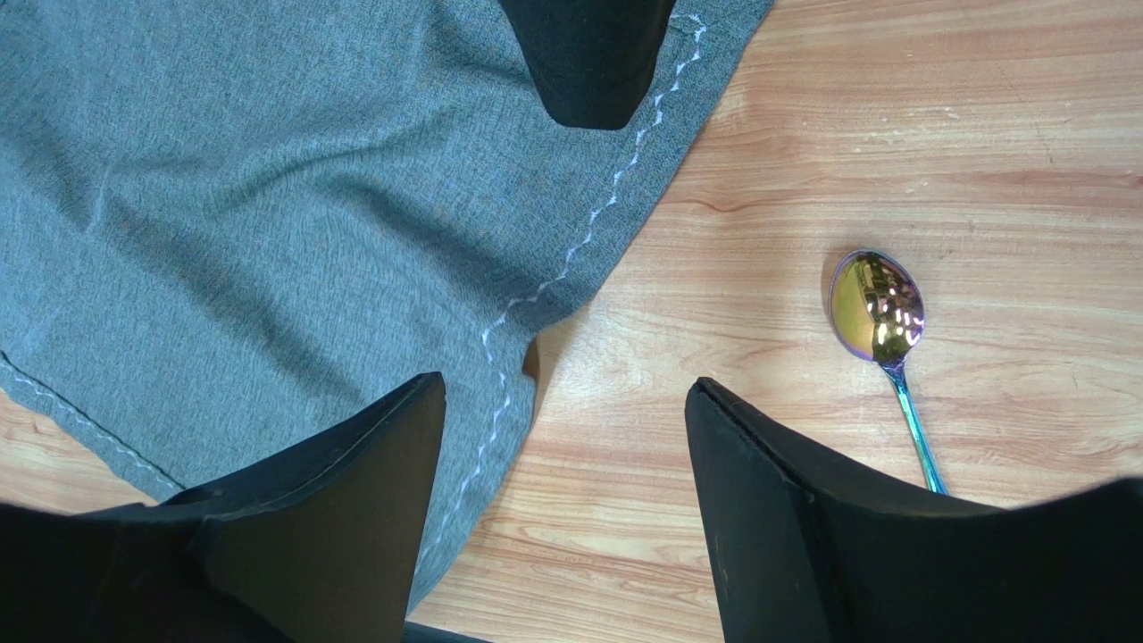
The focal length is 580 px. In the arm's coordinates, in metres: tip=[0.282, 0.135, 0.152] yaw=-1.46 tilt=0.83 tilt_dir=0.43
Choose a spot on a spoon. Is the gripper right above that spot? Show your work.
Spoon: at (879, 312)
Spot straight below the gripper: (660, 326)
Offset right in the image ≈ 0.092 m
Offset up in the image ≈ 0.010 m
Image right, in the arm's axes = (cos(yaw), sin(yaw)) = (cos(-1.46), sin(-1.46)) = (0.111, -0.994)
Image up, in the arm's axes = (-sin(yaw), cos(yaw)) = (0.994, 0.111)
Move = offset right * image right + offset up * image up = 0.092 * (0.111, -0.994) + 0.010 * (0.994, 0.111) = (0.020, -0.090) m
Target = tip + move = (0.282, 0.135) + (0.020, -0.090) = (0.302, 0.045) m
Length of the move = sqrt(0.020^2 + (-0.090)^2) = 0.092 m
Lined up (within 0.02 m)? 0.092 >= 0.02, so no
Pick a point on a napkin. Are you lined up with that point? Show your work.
Napkin: at (269, 202)
Spot straight below the gripper: (660, 326)
Offset right in the image ≈ -0.237 m
Offset up in the image ≈ 0.071 m
Image right, in the arm's axes = (cos(yaw), sin(yaw)) = (cos(-1.46), sin(-1.46)) = (0.111, -0.994)
Image up, in the arm's axes = (-sin(yaw), cos(yaw)) = (0.994, 0.111)
Move = offset right * image right + offset up * image up = -0.237 * (0.111, -0.994) + 0.071 * (0.994, 0.111) = (0.044, 0.243) m
Target = tip + move = (0.282, 0.135) + (0.044, 0.243) = (0.326, 0.378) m
Length of the move = sqrt(0.044^2 + 0.243^2) = 0.247 m
Lined up (within 0.02 m)? 0.247 >= 0.02, so no
